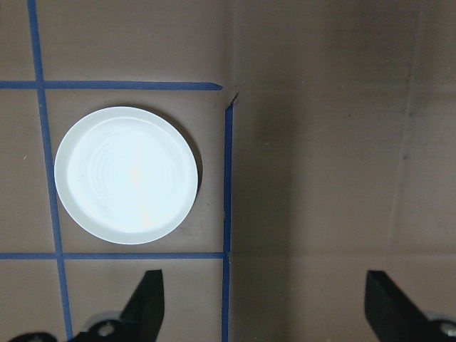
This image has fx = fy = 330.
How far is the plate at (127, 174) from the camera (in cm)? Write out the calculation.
Physical span ≈ 18.6 cm
Edges: (54, 175), (197, 175)
Apparent span = 197 - 54 = 143 px
Depth = focal length * physical span / apparent span = 330 * 18.6 / 143 = 42.9 cm
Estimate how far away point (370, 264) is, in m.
0.483
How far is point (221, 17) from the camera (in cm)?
40.0
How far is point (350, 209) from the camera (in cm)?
46.2
